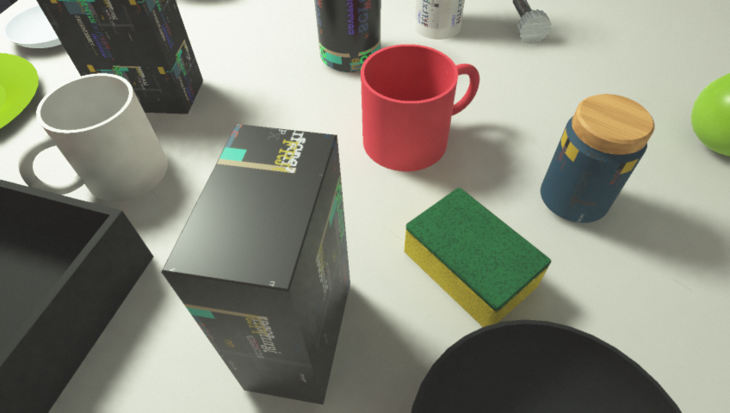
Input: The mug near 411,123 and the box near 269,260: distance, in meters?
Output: about 0.244 m
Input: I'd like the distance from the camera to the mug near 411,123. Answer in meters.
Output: about 0.419 m
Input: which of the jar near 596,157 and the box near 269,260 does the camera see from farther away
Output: the jar
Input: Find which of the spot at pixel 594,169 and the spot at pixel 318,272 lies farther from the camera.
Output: the spot at pixel 594,169
